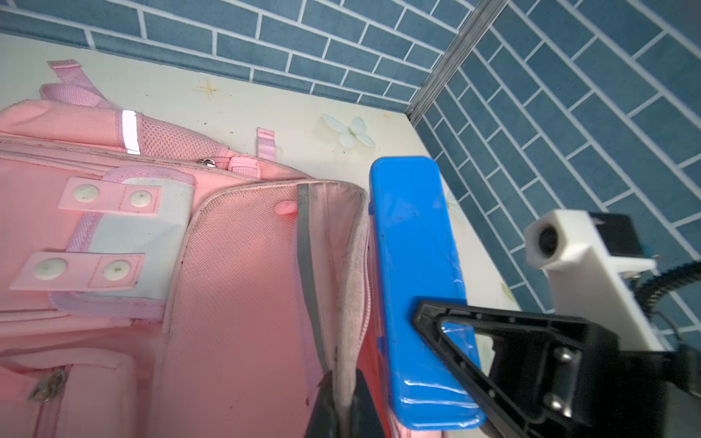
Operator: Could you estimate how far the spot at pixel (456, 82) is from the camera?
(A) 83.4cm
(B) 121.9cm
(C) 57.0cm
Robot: C
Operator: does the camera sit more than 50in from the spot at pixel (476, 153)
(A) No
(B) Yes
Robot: A
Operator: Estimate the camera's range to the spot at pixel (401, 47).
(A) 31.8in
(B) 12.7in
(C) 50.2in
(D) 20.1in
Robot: D
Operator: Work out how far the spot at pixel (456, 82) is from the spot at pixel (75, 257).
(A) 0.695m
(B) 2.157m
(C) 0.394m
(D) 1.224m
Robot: A
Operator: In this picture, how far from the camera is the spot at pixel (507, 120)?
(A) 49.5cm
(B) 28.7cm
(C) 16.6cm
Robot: A
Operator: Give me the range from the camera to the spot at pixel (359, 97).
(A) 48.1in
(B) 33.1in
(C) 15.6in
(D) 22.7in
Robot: D
